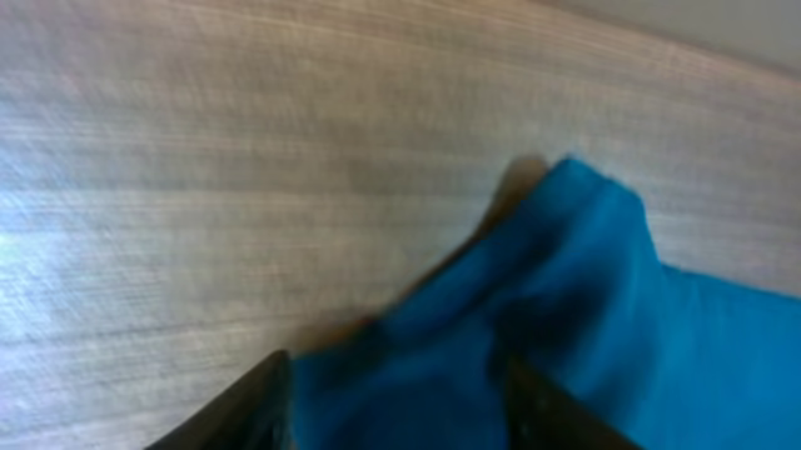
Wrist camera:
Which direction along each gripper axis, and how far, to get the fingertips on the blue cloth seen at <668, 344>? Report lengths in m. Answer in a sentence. You'd move 0.143 metres to the right, 0.078 metres down and 0.094 metres forward.
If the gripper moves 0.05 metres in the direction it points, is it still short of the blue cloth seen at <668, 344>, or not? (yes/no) Yes.
